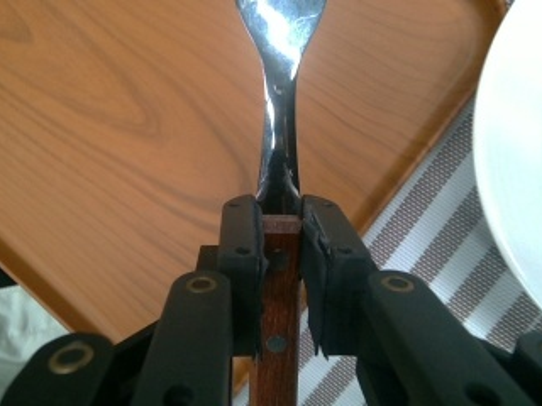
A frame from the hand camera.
distance from the surface at (517,112) to the surface at (375,164)? -> Estimated: 2.4 inches.
distance from the surface at (475,27) to the surface at (485,193)? -> Estimated: 3.4 inches.
distance from the surface at (349,293) to the surface at (161,290)? -> Estimated: 5.9 inches.
please estimate depth for the surface at (485,193) -> Its depth is about 5.9 inches.
The surface at (161,290): how much farther than the surface at (349,293)? -> 4.9 inches more distance.
The surface at (375,164) is how far from the camera? -> About 7.4 inches.
Depth reading at the surface at (75,93)? -> Around 8.3 inches.
For this image, is the camera closer to the surface at (475,27) or not, when compared with the surface at (517,112)? -> Nope.
